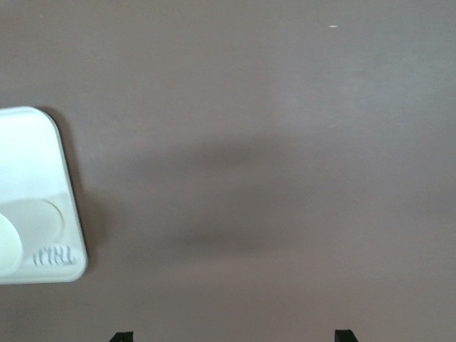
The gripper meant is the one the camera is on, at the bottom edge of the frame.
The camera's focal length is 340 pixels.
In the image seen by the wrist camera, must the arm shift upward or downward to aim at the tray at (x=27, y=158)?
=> up
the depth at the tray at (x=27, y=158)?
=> about 41.5 centimetres
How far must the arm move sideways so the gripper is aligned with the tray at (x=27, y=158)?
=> left 26.9 centimetres
